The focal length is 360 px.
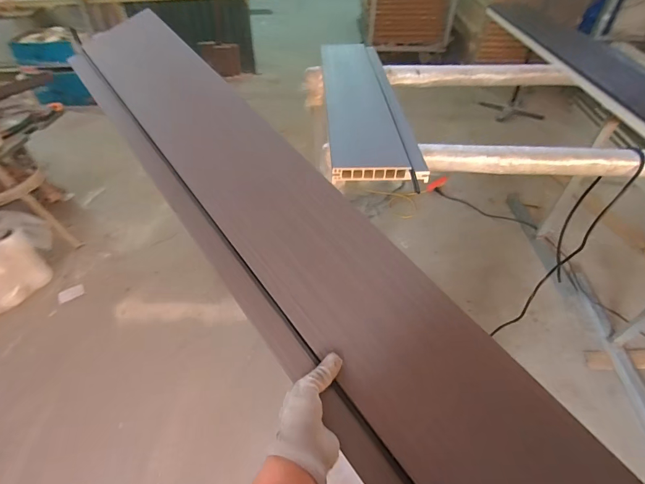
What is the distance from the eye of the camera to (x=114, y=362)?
146.4cm

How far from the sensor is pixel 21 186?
168.6 centimetres

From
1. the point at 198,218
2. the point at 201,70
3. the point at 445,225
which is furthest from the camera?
the point at 445,225

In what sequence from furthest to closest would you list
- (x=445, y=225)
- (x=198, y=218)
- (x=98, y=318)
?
(x=445, y=225)
(x=98, y=318)
(x=198, y=218)

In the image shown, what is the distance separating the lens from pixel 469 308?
66.81 inches

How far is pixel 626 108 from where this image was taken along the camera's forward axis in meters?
1.033

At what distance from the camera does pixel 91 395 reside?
1375mm

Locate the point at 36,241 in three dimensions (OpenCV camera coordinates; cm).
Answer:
(-133.9, -0.1, 166.1)

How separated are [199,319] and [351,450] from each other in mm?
1290

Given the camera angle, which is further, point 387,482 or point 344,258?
point 344,258

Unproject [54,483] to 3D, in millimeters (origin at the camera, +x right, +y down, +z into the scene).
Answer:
(-877, 788, 1160)

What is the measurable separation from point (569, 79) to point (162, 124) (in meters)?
1.321

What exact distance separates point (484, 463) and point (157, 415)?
1.298m

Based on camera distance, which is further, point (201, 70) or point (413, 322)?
point (201, 70)

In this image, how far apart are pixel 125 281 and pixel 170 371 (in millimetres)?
568

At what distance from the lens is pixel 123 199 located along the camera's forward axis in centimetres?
221.9

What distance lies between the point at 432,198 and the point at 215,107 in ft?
5.642

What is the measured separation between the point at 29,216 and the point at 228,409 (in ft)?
4.261

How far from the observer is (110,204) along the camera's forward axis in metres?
2.153

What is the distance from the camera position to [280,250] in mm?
511

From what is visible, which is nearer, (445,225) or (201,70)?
(201,70)

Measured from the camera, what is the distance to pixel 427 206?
2.070m

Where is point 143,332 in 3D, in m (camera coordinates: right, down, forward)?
(-0.780, 0.395, 1.549)
